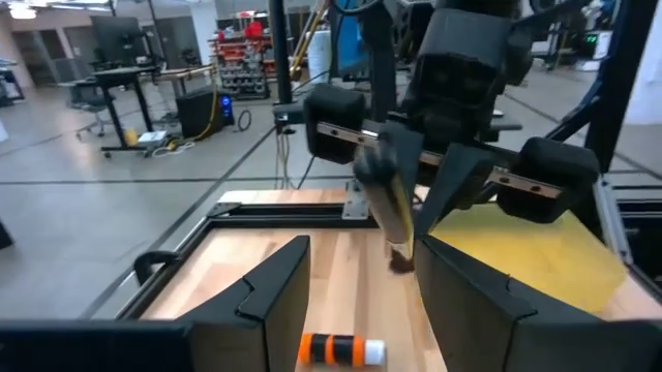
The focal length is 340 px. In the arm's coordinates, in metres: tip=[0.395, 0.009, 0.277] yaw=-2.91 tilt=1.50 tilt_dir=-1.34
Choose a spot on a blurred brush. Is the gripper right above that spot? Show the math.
Blurred brush: at (387, 202)
Going straight down, the gripper lands: below the image
Error right in the image ≈ 0.011 m
Error up in the image ≈ 0.027 m
Image right, in the arm's axes = (cos(yaw), sin(yaw)) = (cos(-2.91), sin(-2.91)) = (-0.973, -0.230)
Image up, in the arm's axes = (-sin(yaw), cos(yaw)) = (0.230, -0.973)
Move = error right · image right + error up · image up = 0.011 · (-0.973, -0.230) + 0.027 · (0.230, -0.973) = (-0.004, -0.029) m
New position = tip + move = (0.395, 0.009) + (-0.004, -0.029) = (0.391, -0.020) m
Distance to move = √((-0.004)² + (-0.029)²) = 0.029 m
Lined up (within 0.02 m)? 0.029 ≥ 0.02, so no
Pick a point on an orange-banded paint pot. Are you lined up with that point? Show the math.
Orange-banded paint pot: at (339, 348)
Going straight down, the gripper lands: below the image
Error right in the image ≈ -0.026 m
Error up in the image ≈ 0.187 m
Image right, in the arm's axes = (cos(yaw), sin(yaw)) = (cos(-2.91), sin(-2.91)) = (-0.973, -0.230)
Image up, in the arm's axes = (-sin(yaw), cos(yaw)) = (0.230, -0.973)
Move = error right · image right + error up · image up = -0.026 · (-0.973, -0.230) + 0.187 · (0.230, -0.973) = (0.068, -0.176) m
New position = tip + move = (0.395, 0.009) + (0.068, -0.176) = (0.463, -0.167) m
Distance to move = √(0.068² + (-0.176)²) = 0.189 m
Lined up (within 0.02 m)? 0.189 ≥ 0.02, so no
